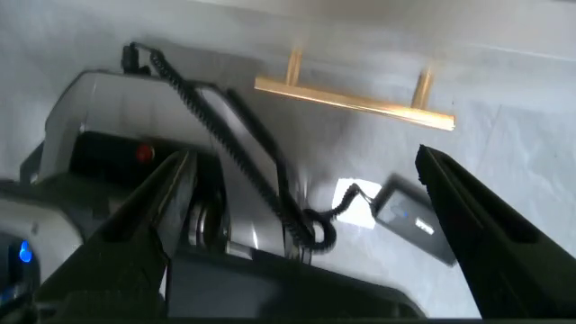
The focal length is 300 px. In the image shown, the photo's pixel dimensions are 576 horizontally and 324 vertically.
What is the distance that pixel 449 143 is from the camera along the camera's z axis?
522 mm

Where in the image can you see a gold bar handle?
[355,101]
